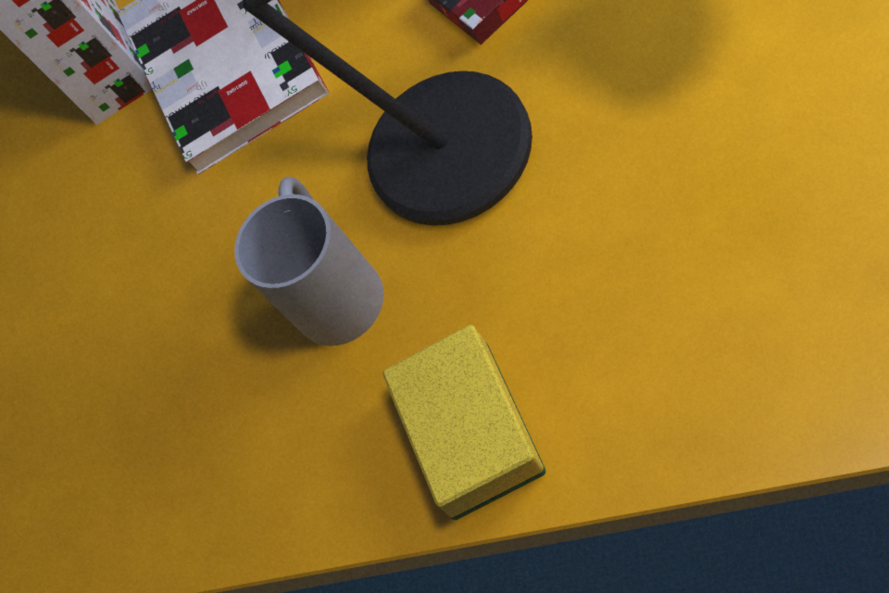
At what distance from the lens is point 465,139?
1116 mm

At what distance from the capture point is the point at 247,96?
1197mm

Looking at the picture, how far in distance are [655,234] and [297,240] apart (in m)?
0.258

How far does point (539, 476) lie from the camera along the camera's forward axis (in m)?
1.001

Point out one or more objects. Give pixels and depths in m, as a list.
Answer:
- book (219, 73): 1.217 m
- sponge (463, 423): 1.000 m

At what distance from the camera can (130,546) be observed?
1.085 meters

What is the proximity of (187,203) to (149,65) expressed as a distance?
5.23 inches

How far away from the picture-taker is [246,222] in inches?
41.04

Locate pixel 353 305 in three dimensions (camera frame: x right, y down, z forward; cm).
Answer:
(-6.5, 0.6, 106.5)

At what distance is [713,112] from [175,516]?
48.7 centimetres

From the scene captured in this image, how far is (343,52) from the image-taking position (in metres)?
1.213

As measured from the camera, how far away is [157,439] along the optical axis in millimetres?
1115

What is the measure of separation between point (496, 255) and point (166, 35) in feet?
1.216

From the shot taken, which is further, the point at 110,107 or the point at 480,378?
the point at 110,107

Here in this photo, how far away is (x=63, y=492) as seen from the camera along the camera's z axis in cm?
112.3

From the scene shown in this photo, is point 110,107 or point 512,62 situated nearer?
point 512,62

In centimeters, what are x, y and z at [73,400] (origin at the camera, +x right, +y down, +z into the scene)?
(-28.7, 8.1, 115.5)

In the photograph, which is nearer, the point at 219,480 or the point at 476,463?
the point at 476,463
